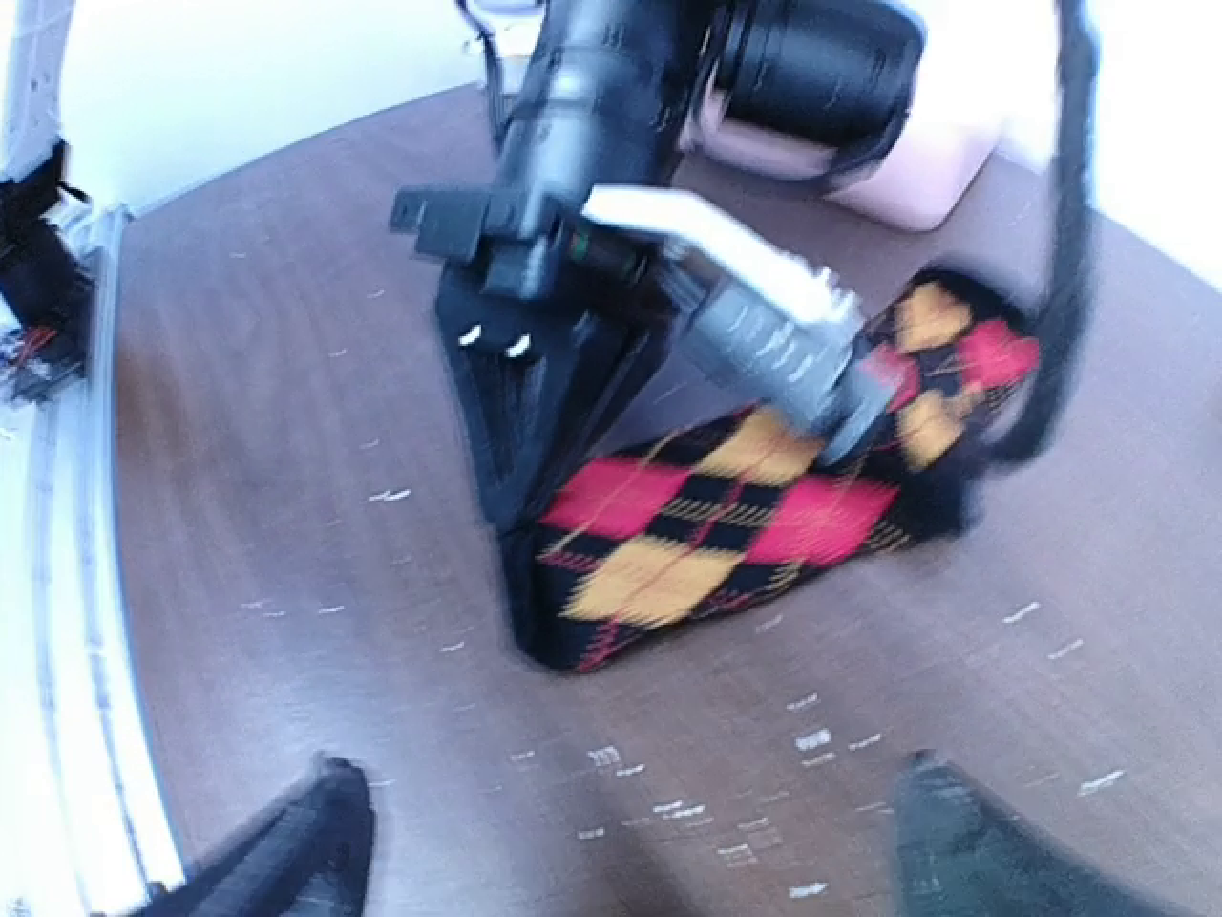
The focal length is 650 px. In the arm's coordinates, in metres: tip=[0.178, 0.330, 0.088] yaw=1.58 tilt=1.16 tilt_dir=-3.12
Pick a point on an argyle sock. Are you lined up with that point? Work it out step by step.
Argyle sock: pixel (715, 516)
Going straight down, the gripper lands at: (641, 859)
Error right in the picture ~ 0.027 m
Error up in the picture ~ 0.109 m
Picture right, in the arm's axes = (cos(yaw), sin(yaw)) = (cos(1.58), sin(1.58)) = (-0.009, 1.000)
Picture up, in the arm's axes = (-sin(yaw), cos(yaw)) = (-1.000, -0.009)
Move = error right * picture right + error up * picture up = 0.027 * (-0.009, 1.000) + 0.109 * (-1.000, -0.009) = (-0.109, 0.026) m
New position = tip + move = (0.178, 0.330) + (-0.109, 0.026) = (0.069, 0.356) m
Length of the move = sqrt((-0.109)**2 + 0.026**2) = 0.112 m
Lined up (within 0.02 m)? 0.112 >= 0.02, so no
